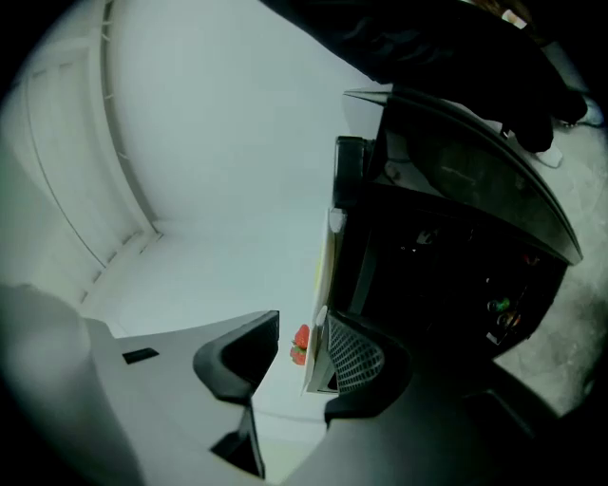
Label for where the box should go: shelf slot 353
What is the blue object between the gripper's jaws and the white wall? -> It's red, not blue.
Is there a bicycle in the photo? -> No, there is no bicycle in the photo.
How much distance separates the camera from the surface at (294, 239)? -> 39.8 inches
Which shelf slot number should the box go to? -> The box should go to shelf slot 353.
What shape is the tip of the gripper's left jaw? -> Pointed, like a wedge
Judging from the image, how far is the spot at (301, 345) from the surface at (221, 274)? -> 32.6 inches
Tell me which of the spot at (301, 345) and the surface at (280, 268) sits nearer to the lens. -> the spot at (301, 345)
